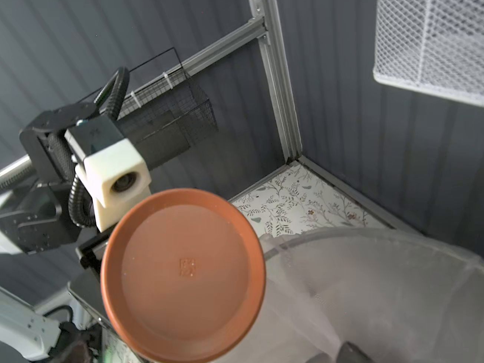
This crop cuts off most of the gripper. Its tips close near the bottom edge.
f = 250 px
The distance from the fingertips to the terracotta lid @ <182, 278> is 4 cm.
